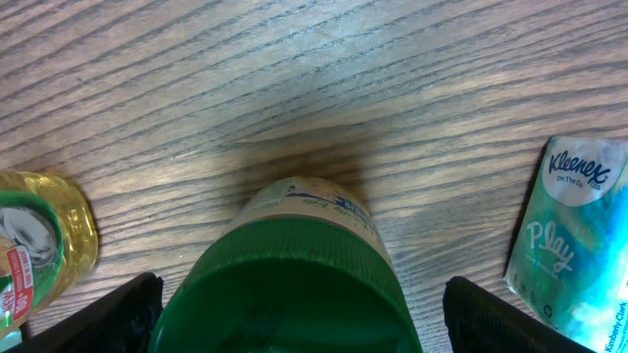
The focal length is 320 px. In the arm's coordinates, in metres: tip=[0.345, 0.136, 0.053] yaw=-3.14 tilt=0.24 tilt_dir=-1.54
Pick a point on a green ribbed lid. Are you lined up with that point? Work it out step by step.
Green ribbed lid: at (293, 284)
Going straight down, the gripper lands at: (310, 291)
Error right in the picture ~ -0.004 m
Error up in the picture ~ 0.016 m
Picture right, in the arm's axes = (cos(yaw), sin(yaw)) = (cos(-3.14), sin(-3.14)) = (-1.000, -0.002)
Picture up, in the arm's axes = (-sin(yaw), cos(yaw)) = (0.002, -1.000)
Move = error right * picture right + error up * picture up = -0.004 * (-1.000, -0.002) + 0.016 * (0.002, -1.000) = (0.004, -0.016) m
Goal = tip + move = (0.345, 0.136) + (0.004, -0.016) = (0.349, 0.120) m
Length of the move = sqrt(0.004**2 + (-0.016)**2) = 0.016 m
Lined up (within 0.02 m)? 0.016 < 0.02, so yes
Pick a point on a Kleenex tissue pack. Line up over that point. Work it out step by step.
Kleenex tissue pack: at (563, 240)
Going straight down, the gripper lands at: (310, 291)
Error right in the picture ~ 0.096 m
Error up in the picture ~ 0.005 m
Picture right, in the arm's axes = (cos(yaw), sin(yaw)) = (cos(-3.14), sin(-3.14)) = (-1.000, -0.002)
Picture up, in the arm's axes = (-sin(yaw), cos(yaw)) = (0.002, -1.000)
Move = error right * picture right + error up * picture up = 0.096 * (-1.000, -0.002) + 0.005 * (0.002, -1.000) = (-0.096, -0.005) m
Goal = tip + move = (0.345, 0.136) + (-0.096, -0.005) = (0.249, 0.131) m
Length of the move = sqrt((-0.096)**2 + (-0.005)**2) = 0.096 m
Lined up to begin with (within 0.02 m)? 0.096 >= 0.02, so no
